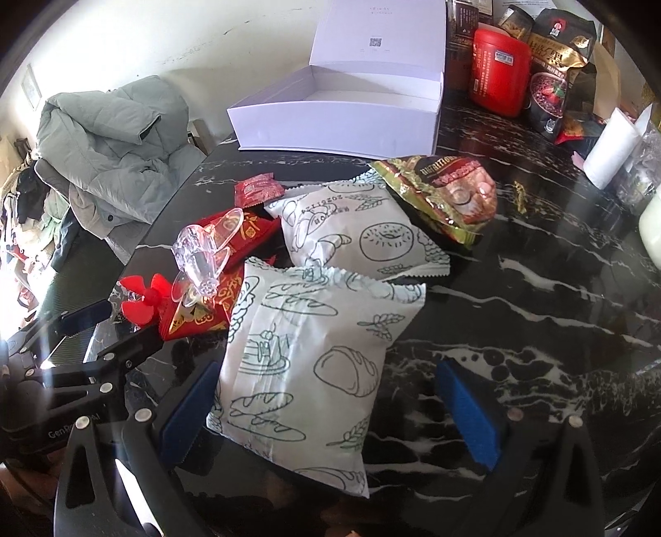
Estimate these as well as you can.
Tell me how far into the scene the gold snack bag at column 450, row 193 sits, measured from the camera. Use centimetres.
14 centimetres, roughly.
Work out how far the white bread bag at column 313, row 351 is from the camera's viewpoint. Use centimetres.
Roughly 9 centimetres from the viewpoint.
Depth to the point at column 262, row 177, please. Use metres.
The point at column 262, row 177 sits about 0.21 metres away.
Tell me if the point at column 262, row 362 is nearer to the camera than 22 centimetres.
Yes
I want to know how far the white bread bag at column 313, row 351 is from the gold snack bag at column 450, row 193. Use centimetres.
~13 centimetres
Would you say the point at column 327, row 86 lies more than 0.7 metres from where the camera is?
No
